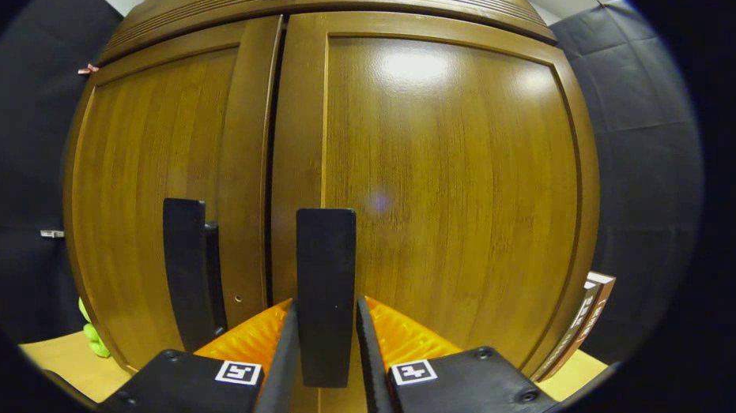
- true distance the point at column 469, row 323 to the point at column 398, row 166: 146 mm.
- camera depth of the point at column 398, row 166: 159 mm.
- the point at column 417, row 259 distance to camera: 162 mm.
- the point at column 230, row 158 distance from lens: 151 mm.
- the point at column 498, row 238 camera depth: 165 mm.
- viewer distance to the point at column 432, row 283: 164 mm.
